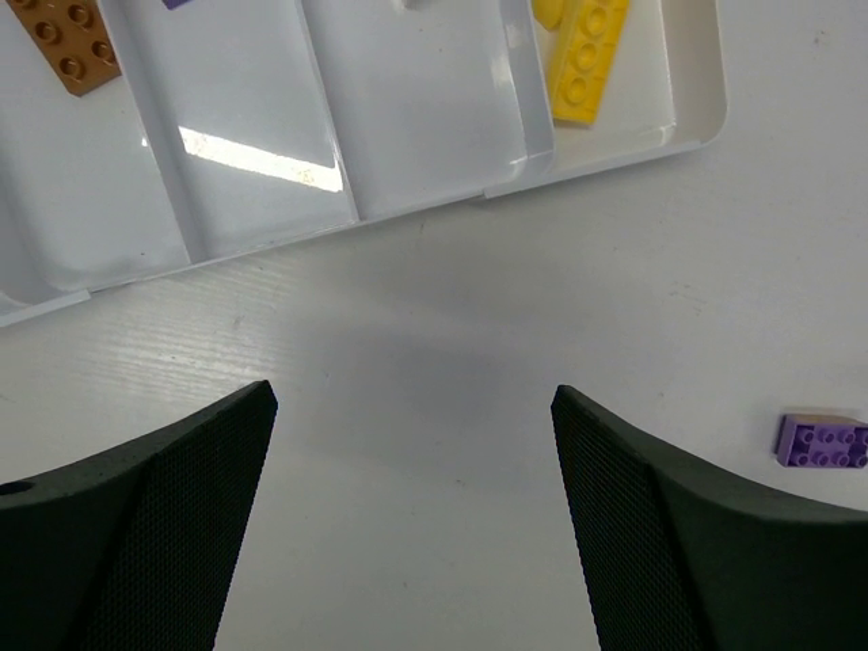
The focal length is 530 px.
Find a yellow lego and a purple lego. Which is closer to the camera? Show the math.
Yellow lego: at (586, 56), depth: about 26.8 cm
Purple lego: at (821, 440), depth: about 34.3 cm
Depths: 26.8 < 34.3
Answer: yellow lego
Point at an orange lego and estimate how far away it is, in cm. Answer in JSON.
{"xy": [68, 41], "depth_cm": 23.5}
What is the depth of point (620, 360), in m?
0.327
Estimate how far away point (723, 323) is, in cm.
33.4
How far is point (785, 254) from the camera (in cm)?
33.2
